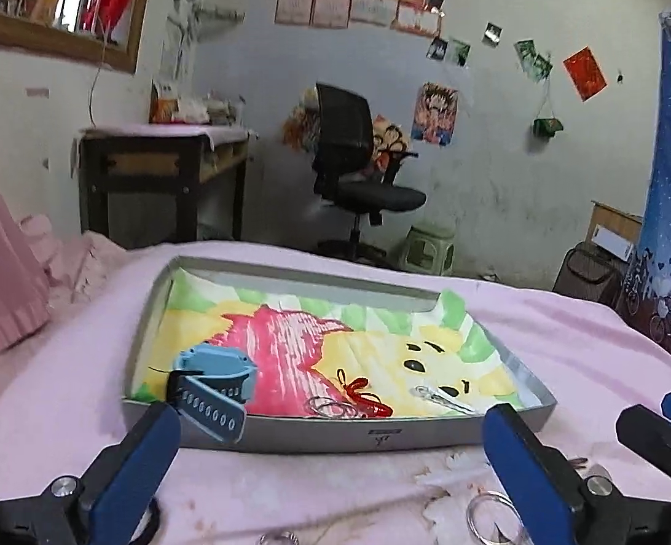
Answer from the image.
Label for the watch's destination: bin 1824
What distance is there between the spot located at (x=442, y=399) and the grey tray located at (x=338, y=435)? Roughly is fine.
About 13 centimetres.
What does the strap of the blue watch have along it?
The strap has rows of small oval holes along it.
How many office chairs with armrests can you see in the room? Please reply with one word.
One
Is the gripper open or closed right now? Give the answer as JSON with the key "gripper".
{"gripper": "open"}
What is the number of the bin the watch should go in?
The watch should go in bin 1824.
